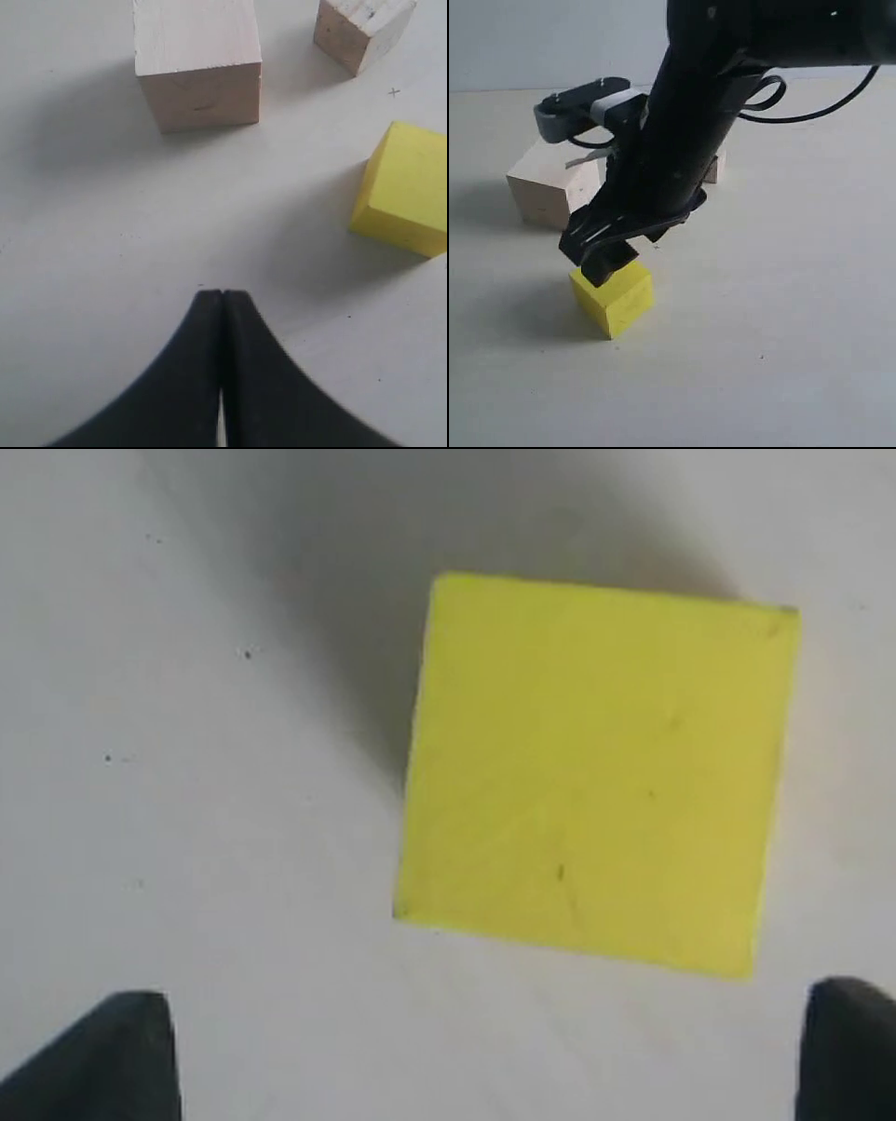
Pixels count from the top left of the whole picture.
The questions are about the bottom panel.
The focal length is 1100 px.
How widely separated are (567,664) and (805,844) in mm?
83

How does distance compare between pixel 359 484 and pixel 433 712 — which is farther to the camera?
pixel 359 484

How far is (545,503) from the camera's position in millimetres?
238

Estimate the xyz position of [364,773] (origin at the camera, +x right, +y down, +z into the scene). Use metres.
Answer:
(-0.019, -0.003, 0.250)

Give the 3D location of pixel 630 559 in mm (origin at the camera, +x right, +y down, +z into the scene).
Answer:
(39, -48, 234)

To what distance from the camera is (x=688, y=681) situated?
172 millimetres

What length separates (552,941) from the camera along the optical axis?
0.179 metres

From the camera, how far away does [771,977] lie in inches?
9.14

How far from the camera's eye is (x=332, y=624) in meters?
0.250

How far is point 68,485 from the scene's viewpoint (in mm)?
263

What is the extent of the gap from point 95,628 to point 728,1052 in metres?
0.173

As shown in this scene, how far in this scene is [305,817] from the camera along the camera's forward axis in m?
0.254

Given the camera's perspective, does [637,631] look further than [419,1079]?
No

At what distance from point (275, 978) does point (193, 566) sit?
97 millimetres

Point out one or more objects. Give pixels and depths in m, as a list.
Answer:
- yellow cube (587, 773): 0.176 m

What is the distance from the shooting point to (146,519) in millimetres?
259

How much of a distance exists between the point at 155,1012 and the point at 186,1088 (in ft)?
0.534

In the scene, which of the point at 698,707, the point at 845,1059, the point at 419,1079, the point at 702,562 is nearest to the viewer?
the point at 845,1059
